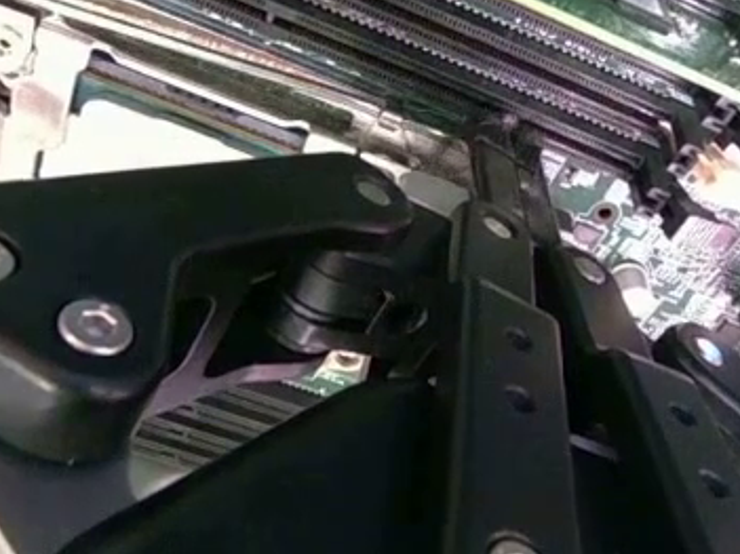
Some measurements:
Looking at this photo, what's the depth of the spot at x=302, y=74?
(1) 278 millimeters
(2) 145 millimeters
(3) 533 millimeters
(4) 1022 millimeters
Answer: (2)
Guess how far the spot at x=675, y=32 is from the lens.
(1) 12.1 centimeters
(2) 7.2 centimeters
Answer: (1)
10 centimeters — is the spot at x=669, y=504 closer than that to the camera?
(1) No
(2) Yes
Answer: (2)
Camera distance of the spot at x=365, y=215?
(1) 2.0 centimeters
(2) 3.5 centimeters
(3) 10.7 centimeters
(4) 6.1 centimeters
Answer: (3)
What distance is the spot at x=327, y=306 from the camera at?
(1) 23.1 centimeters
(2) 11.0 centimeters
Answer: (2)
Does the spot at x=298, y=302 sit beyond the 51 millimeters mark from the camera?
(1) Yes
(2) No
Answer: (1)
